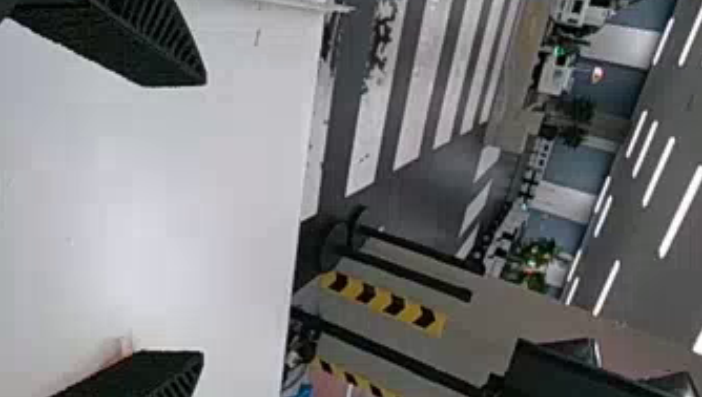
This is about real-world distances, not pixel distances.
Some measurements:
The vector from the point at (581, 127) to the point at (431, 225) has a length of 1096.4 centimeters.
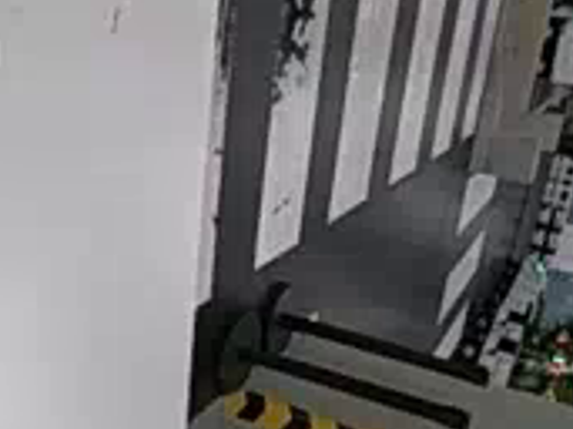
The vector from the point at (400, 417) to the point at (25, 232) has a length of 249.6 centimeters.
